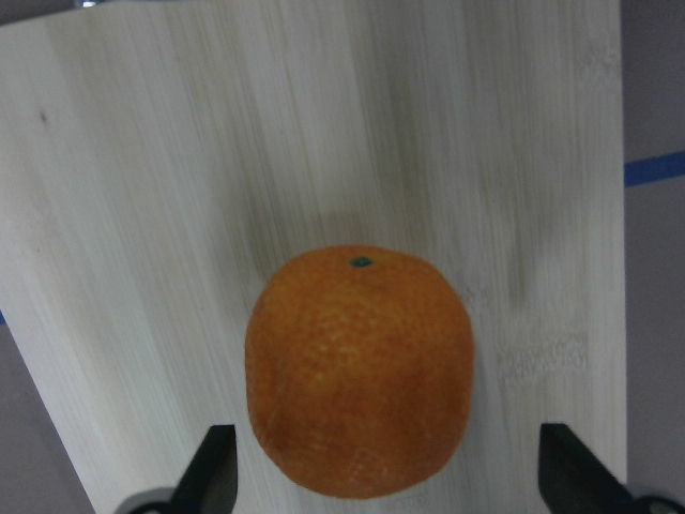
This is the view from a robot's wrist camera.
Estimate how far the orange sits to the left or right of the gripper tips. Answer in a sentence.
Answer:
To line the gripper up with the orange, it needs to move 0.3 inches to the left.
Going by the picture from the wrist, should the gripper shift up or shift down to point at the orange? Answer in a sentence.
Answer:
In the wrist camera frame, the gripper points at the orange by going up.
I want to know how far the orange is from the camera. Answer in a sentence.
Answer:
The photo places the orange at a depth of 5.1 inches.
